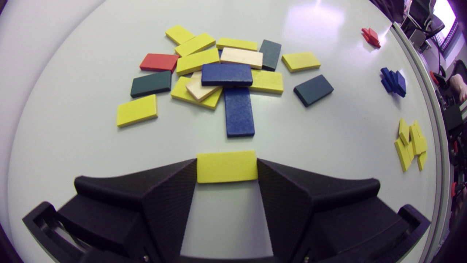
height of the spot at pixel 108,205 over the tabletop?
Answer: 2.6 in.
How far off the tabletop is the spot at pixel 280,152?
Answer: 0.0 in.
